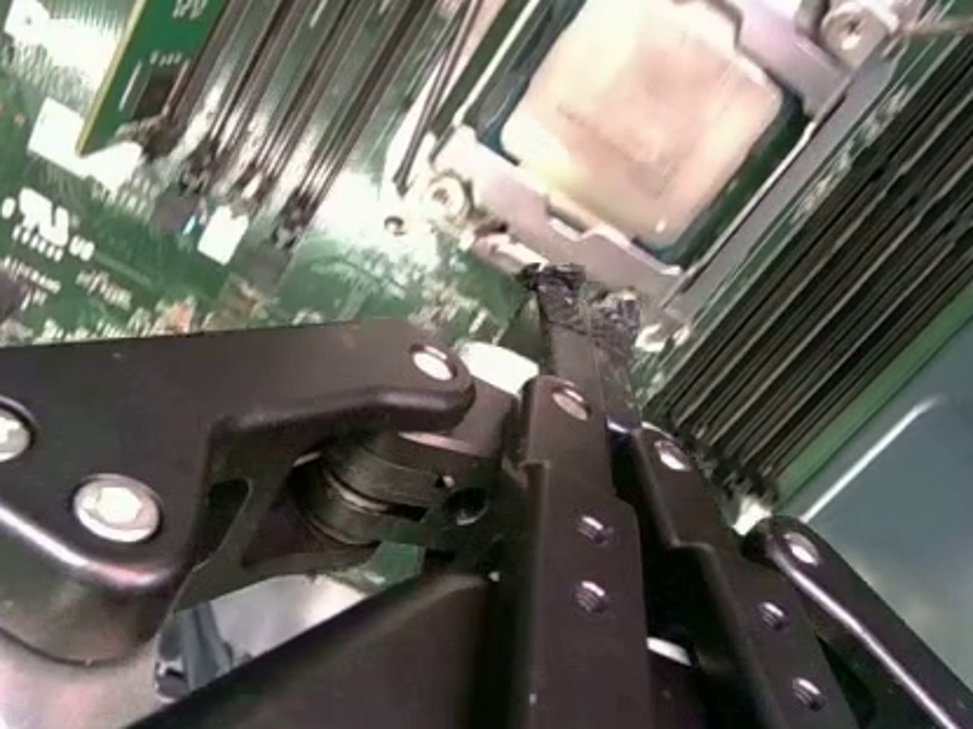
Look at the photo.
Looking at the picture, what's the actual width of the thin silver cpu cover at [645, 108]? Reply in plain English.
Just about 0.04 m.
